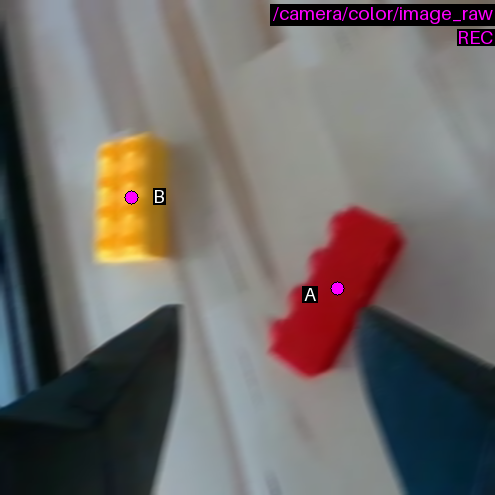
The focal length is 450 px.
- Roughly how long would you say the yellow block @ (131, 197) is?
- 6.4 centimetres end to end.
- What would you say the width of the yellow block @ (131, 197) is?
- About 3.6 centimetres across.
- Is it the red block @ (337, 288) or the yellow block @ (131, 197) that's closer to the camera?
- That would be the red block.
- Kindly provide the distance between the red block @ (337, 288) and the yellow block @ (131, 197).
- About 11.6 centimetres.
